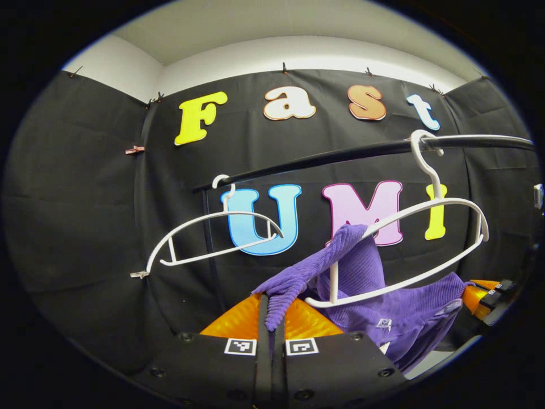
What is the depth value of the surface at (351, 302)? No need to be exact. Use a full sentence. From the viewpoint of this photo, the surface at (351, 302) is 146 mm away.
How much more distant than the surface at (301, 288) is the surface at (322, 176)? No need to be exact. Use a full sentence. The surface at (322, 176) sits deeper in the scene than the surface at (301, 288), by 573 mm.
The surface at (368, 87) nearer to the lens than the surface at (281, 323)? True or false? False
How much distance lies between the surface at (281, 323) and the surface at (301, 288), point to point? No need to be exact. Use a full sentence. The actual distance between the surface at (281, 323) and the surface at (301, 288) is close to 42 mm.
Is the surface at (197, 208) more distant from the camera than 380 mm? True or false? True
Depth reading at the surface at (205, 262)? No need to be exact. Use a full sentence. In this image, the depth of the surface at (205, 262) is roughly 758 mm.
